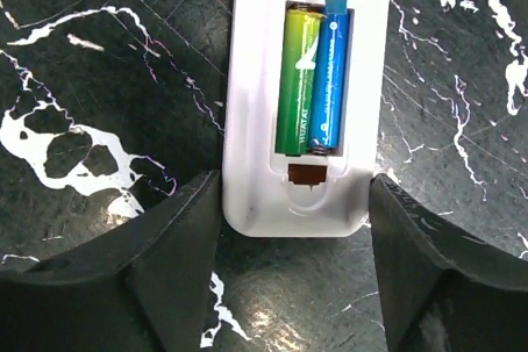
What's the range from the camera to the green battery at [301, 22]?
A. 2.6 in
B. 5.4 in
B
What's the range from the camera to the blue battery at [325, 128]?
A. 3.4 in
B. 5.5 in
B
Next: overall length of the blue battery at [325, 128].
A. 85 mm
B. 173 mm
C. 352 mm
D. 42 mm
D
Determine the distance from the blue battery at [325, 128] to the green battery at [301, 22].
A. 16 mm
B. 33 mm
B
